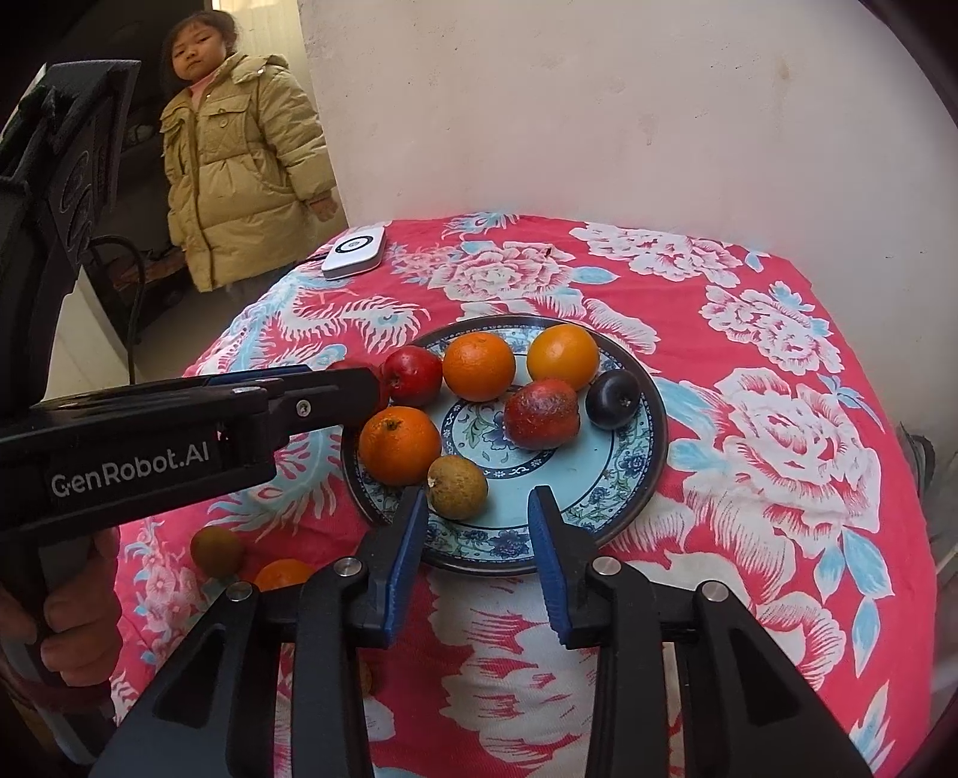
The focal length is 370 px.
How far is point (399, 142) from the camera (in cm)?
33.6
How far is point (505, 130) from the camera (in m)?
0.30
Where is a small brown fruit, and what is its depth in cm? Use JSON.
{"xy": [458, 486], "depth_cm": 13.1}
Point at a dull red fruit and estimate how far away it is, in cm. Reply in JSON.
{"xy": [542, 413], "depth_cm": 14.3}
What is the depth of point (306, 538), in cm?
14.3
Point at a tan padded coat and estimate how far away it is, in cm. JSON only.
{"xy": [240, 179], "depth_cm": 60.0}
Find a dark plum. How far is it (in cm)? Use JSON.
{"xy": [612, 398], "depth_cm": 15.0}
